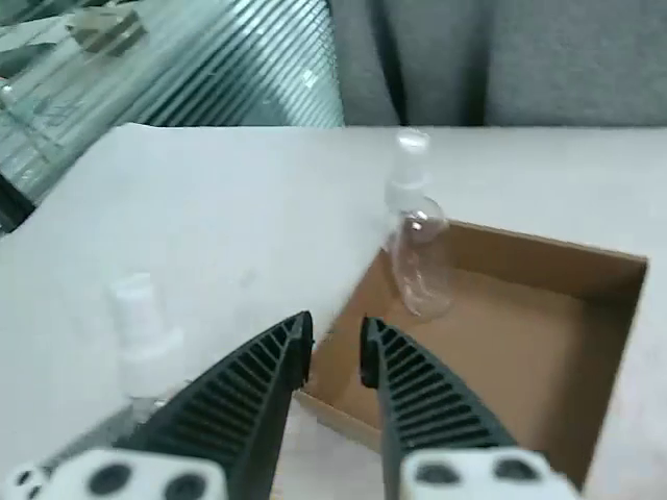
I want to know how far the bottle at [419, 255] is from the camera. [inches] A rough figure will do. 12 in, roughly.
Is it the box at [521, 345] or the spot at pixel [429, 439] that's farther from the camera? I'd go with the box at [521, 345].
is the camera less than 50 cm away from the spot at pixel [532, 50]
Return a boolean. True
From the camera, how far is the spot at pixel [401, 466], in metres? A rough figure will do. 0.08 m, roughly.
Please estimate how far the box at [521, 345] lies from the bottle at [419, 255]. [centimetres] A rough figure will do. Somewhere around 9 cm.
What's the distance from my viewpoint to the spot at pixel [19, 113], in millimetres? 638 mm.
